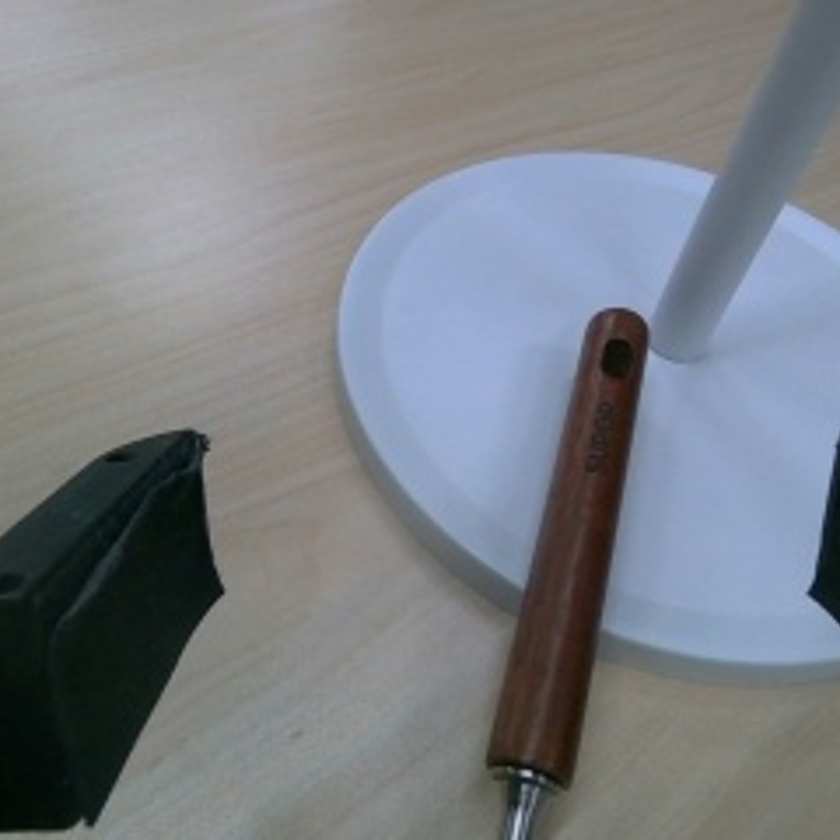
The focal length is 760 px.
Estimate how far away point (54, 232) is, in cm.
24.2
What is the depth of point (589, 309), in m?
0.24
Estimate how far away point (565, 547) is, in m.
0.17
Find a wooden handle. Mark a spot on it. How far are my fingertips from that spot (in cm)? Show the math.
Where the fingertips would meet: at (510, 463), depth ≈ 11.2 cm
Wooden handle: at (575, 540), depth ≈ 17.3 cm
Forward = object depth - fingertip depth = 17.3 - 11.2 = 6.1 cm
Right of the fingertips ≈ 2.1 cm
Down from the fingertips ≈ 2.1 cm
Distance = sqrt(forward^2 + right^2 + down^2) = sqrt(6.1^2 + 2.1^2 + 2.1^2) = 6.8 cm
